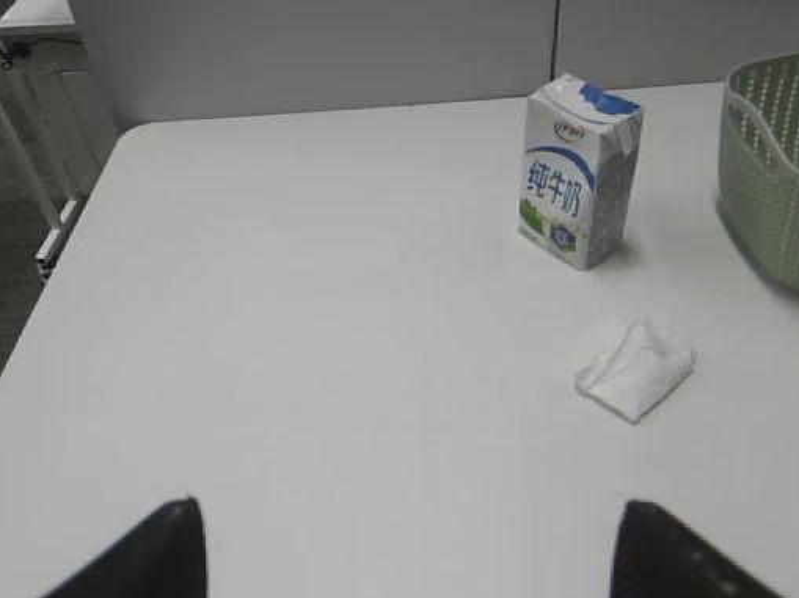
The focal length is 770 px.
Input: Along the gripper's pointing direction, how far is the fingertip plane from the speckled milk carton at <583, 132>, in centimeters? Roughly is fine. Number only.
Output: 34
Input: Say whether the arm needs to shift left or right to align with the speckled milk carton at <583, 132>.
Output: right
